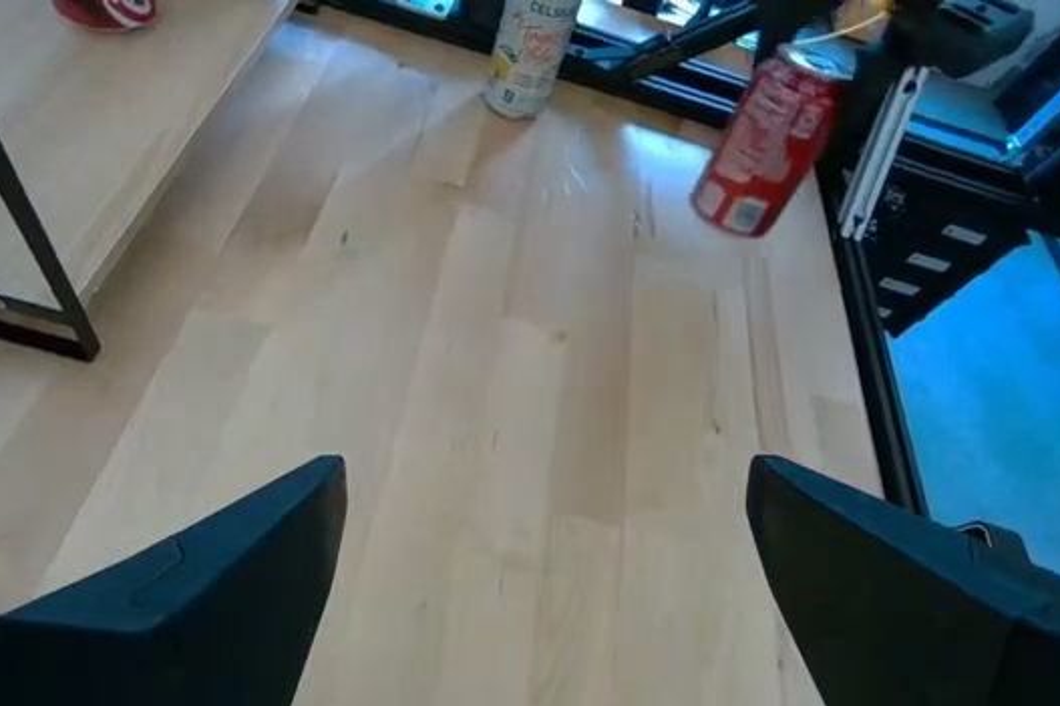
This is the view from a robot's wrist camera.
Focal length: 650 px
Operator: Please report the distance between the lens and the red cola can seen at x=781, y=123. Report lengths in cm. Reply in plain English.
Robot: The z-distance from the camera to the red cola can seen at x=781, y=123 is 44.1 cm.
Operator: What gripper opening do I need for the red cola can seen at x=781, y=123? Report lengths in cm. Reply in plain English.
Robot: To grasp the red cola can seen at x=781, y=123, the gripper must open about 6.4 cm.
